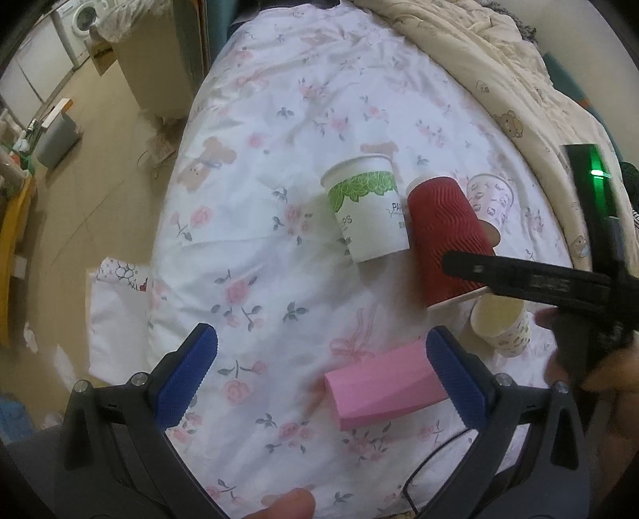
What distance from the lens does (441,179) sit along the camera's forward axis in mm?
216

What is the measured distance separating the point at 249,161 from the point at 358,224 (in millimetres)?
124

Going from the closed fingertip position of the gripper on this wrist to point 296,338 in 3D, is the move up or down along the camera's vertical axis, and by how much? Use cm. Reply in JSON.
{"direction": "down", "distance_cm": 3.4}

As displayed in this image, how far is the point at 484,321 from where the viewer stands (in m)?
0.219

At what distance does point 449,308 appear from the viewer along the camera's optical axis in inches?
9.52

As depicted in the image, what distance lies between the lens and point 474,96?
0.359 metres

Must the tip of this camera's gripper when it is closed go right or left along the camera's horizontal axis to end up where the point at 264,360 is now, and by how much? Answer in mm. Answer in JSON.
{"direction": "left", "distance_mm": 46}

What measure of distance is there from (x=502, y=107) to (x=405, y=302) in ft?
1.460

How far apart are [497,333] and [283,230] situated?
23.5cm

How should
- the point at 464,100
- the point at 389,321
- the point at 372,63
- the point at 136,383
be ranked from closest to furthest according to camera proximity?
the point at 136,383 → the point at 389,321 → the point at 372,63 → the point at 464,100

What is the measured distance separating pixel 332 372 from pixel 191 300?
0.416 feet

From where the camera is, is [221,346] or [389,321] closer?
[221,346]

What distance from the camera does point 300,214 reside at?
229mm

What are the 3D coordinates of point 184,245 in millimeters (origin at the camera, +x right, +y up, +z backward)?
(-114, 9, -184)

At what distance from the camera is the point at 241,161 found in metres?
0.218

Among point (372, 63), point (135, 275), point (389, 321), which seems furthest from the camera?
point (135, 275)

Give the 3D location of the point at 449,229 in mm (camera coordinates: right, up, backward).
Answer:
(114, 24, -197)

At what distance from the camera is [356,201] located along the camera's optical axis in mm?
190

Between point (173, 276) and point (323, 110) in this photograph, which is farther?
point (323, 110)

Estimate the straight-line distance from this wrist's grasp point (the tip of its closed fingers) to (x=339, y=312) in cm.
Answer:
8.7

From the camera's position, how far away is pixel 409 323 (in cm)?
22.7

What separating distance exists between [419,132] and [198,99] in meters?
0.314

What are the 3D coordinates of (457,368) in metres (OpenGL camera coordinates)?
(0.052, -0.043, -0.077)

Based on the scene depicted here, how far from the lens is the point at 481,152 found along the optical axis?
1.072 feet

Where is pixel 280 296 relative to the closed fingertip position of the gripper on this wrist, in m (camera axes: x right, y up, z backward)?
(-0.035, 0.001, -0.075)

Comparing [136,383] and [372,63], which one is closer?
[136,383]

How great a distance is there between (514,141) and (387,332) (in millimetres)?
457
